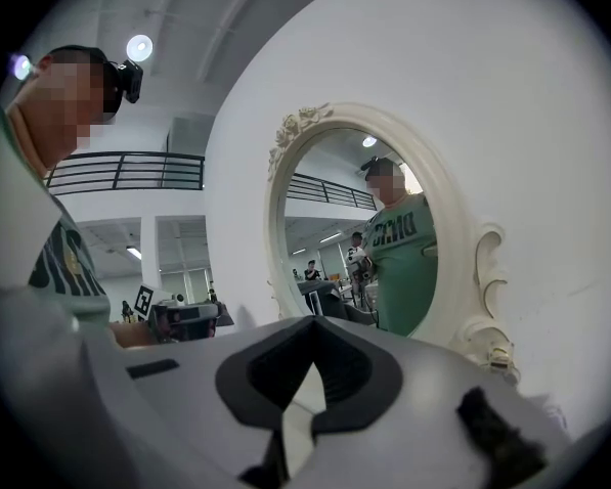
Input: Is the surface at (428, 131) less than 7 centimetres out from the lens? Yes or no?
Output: No.
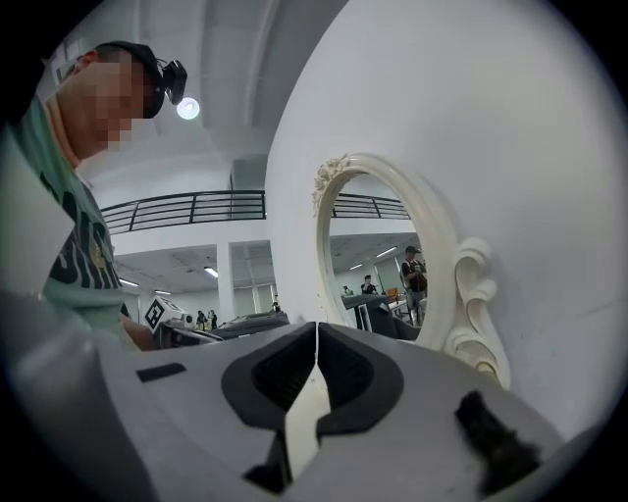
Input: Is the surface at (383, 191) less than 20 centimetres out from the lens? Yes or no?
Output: No.
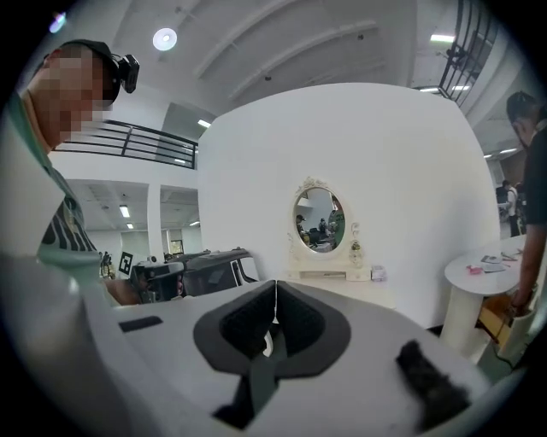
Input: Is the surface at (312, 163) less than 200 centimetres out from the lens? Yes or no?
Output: Yes.
